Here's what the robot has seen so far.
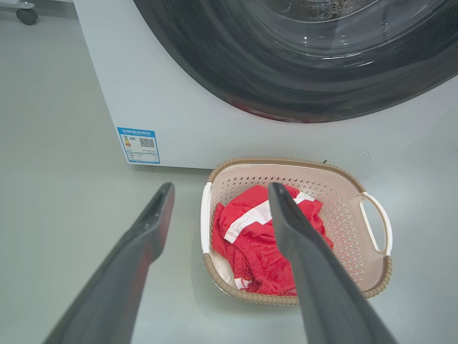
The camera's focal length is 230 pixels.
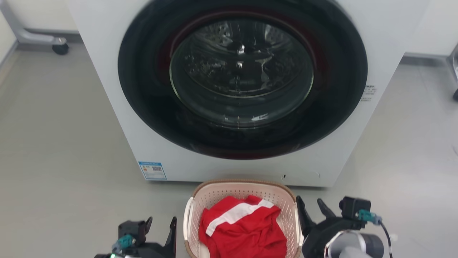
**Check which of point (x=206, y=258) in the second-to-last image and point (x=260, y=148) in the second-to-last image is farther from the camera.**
point (x=260, y=148) in the second-to-last image

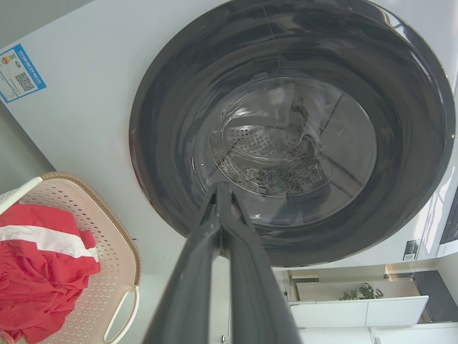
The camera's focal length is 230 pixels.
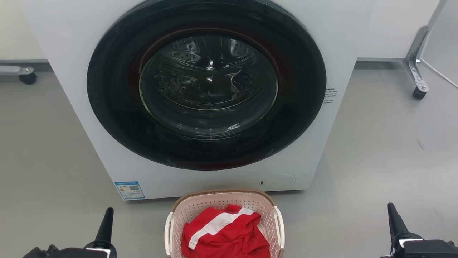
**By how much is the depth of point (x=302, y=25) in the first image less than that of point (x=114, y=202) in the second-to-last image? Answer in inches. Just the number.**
7.0

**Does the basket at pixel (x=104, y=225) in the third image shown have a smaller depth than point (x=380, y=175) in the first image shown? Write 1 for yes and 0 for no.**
1

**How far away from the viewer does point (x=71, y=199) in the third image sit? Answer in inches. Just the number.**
15.7

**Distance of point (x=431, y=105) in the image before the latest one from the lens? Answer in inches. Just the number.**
11.1

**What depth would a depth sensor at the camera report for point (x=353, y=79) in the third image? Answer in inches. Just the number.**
11.9

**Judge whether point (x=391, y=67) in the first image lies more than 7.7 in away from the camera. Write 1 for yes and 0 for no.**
1

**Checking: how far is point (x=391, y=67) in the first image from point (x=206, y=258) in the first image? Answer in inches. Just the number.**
14.8

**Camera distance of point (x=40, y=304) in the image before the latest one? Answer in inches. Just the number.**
12.8

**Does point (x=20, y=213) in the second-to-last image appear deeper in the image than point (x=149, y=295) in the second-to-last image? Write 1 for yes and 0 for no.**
0

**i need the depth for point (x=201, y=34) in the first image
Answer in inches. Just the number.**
11.2

